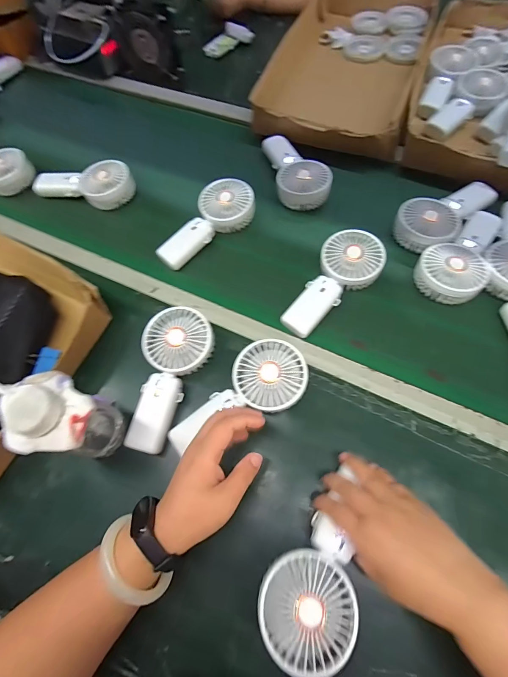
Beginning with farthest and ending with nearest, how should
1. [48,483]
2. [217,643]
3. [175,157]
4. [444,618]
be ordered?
1. [175,157]
2. [48,483]
3. [217,643]
4. [444,618]

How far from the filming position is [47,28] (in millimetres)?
721

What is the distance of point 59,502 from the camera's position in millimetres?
397

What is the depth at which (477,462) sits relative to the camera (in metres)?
0.378

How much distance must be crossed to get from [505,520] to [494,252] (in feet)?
1.123

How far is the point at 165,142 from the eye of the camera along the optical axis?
838 mm

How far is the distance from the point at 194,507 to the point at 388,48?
958 millimetres

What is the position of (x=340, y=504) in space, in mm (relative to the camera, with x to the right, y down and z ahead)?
(86, 166, 328)

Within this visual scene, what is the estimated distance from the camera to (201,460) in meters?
0.292

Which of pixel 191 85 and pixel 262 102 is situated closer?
pixel 262 102

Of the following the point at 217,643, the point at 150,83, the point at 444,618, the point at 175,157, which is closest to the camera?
the point at 444,618

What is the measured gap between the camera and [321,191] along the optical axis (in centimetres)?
53.9

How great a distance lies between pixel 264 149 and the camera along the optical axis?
61.4cm

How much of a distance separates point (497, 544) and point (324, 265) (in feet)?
1.265

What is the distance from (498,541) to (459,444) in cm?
10.2

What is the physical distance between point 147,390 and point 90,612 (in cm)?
21.3

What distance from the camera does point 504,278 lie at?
44.2 centimetres

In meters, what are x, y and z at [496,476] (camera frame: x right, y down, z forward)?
(0.274, 0.155, 0.372)

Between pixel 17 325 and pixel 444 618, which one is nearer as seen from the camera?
pixel 444 618

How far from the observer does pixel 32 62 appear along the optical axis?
0.796 m

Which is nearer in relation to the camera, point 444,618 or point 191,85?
point 444,618

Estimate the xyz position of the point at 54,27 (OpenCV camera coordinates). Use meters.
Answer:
(-0.438, -0.685, 0.725)

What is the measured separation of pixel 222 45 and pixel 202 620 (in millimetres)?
1074
